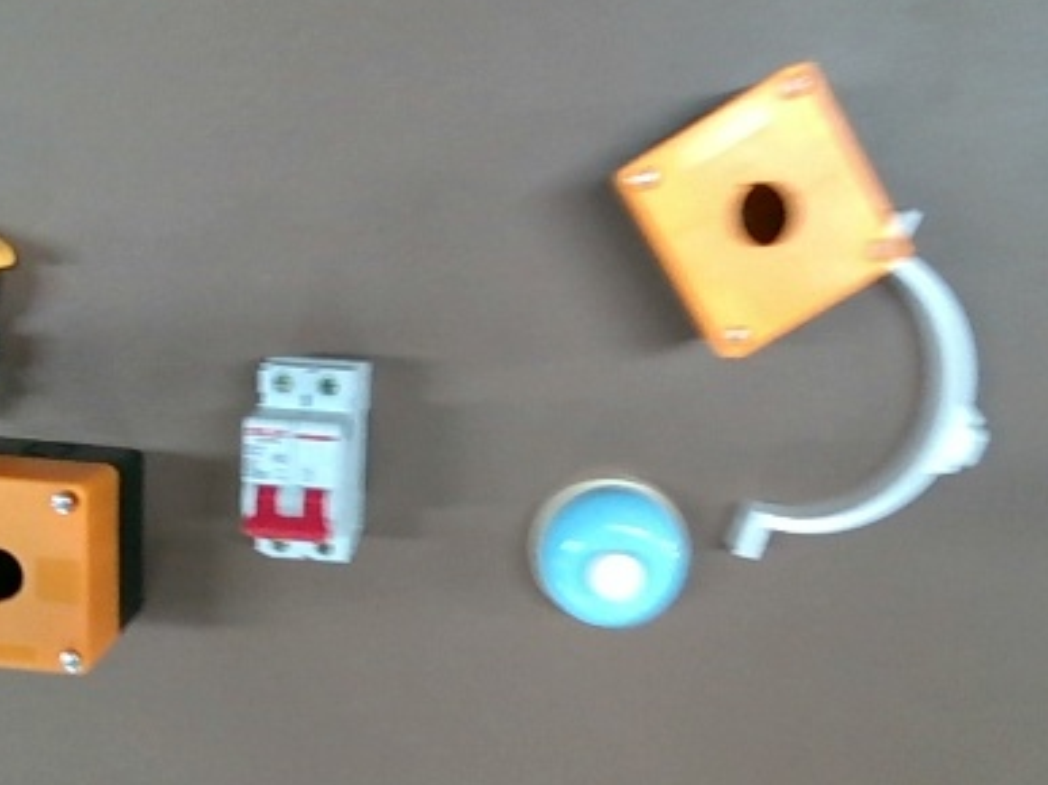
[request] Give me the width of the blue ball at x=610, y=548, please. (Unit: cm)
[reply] Around 6.4cm, I'd say.
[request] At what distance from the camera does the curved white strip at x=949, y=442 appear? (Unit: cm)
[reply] Roughly 42.2cm.
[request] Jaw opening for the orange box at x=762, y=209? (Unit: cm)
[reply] Looks like 7.6cm.
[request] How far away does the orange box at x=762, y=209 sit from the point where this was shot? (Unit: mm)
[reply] Maybe 368mm.
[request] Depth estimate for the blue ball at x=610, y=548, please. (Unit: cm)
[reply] Maybe 41.8cm.
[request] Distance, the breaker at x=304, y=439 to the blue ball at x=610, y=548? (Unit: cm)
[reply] About 12.8cm apart.
